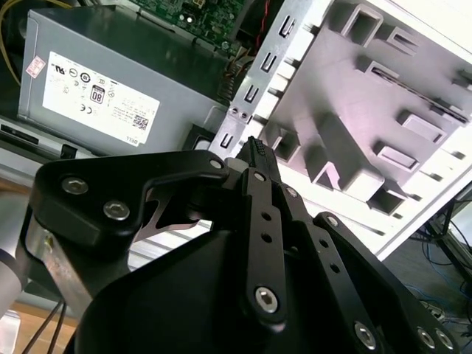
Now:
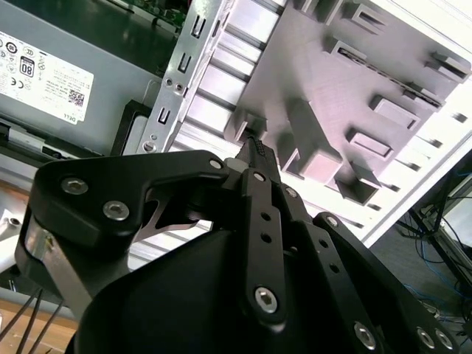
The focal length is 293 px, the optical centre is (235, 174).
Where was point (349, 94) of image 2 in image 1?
[379, 109]
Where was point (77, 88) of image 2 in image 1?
[142, 114]
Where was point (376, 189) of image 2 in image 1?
[402, 200]
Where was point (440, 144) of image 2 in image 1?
[463, 156]
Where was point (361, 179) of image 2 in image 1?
[388, 190]
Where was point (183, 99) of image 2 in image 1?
[246, 126]
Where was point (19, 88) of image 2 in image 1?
[87, 113]
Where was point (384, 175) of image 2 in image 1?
[407, 185]
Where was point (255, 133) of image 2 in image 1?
[286, 147]
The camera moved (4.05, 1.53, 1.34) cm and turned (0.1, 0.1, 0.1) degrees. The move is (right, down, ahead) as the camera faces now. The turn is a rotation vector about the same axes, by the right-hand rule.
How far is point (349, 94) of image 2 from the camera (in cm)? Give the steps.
Match in image 1: (379, 109)
Lens distortion: small
Corrected for the turn = (379, 109) rotated by (-0.1, -0.1, -0.1) degrees = (378, 109)
Disparity in x = 378 - 349 = 29 px
Pixels from centre = 378 - 235 = 143 px
Depth = (focal length · move right - pixels from centre · move ahead) / disparity = (293 · 4.05 - 143 · 1.34) / 29 = (1186.65 - 191.62) / 29 = 995.03 / 29 = 34.3 cm
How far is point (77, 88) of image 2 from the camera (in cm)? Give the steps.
Match in image 1: (142, 114)
Lens distortion: small
Corrected for the turn = (142, 114) rotated by (-0.1, -0.1, -0.1) degrees = (141, 115)
Disparity in x = 141 - 77 = 64 px
Pixels from centre = 141 - 235 = -94 px
Depth = (focal length · move right - pixels from centre · move ahead) / disparity = (293 · 4.05 - (-94) · 1.34) / 64 = (1186.65 - (-125.96)) / 64 = 1312.61 / 64 = 20.5 cm
